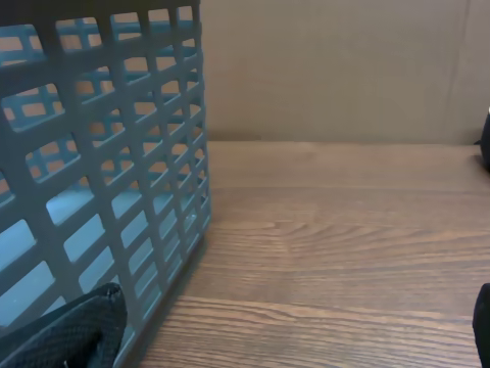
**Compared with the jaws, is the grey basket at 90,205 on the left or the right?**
Left.

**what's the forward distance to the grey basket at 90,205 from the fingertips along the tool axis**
2.9 inches.

